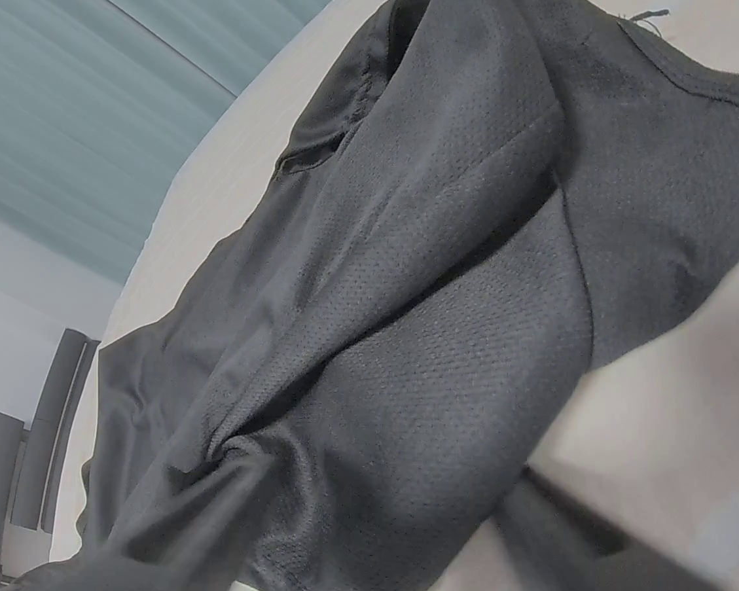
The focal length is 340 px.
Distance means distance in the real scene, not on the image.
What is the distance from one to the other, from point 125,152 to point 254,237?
174.5 centimetres

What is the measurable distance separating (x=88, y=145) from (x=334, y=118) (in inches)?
73.77

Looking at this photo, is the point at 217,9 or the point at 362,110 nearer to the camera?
the point at 362,110

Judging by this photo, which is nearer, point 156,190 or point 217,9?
point 217,9

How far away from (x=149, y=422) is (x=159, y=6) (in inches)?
60.14

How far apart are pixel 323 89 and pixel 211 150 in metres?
0.671

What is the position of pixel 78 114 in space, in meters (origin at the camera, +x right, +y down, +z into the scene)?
(-1.375, -0.842, 1.155)

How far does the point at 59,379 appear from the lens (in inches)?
60.59

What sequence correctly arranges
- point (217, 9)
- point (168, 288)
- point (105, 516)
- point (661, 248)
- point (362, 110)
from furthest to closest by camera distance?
1. point (217, 9)
2. point (168, 288)
3. point (105, 516)
4. point (362, 110)
5. point (661, 248)

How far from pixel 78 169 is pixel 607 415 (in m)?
2.174

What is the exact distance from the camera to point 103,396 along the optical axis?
0.286 metres

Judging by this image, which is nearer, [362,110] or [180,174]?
[362,110]

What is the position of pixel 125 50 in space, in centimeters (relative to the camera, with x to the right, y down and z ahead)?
(-101.3, -100.9, 100.1)

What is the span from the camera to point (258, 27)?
3.501 ft

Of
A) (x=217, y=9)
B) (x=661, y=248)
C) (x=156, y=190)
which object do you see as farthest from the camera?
(x=156, y=190)

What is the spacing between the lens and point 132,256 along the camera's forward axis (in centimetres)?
191.2

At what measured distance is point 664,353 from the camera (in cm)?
6.3

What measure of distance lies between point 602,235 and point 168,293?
0.415 metres

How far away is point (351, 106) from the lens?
0.188m

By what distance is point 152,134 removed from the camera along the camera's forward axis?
4.368 feet

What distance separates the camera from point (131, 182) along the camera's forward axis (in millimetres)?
1504

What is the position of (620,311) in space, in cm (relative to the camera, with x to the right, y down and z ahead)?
(6.1, 0.4, 7.1)

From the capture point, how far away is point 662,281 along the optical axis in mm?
66
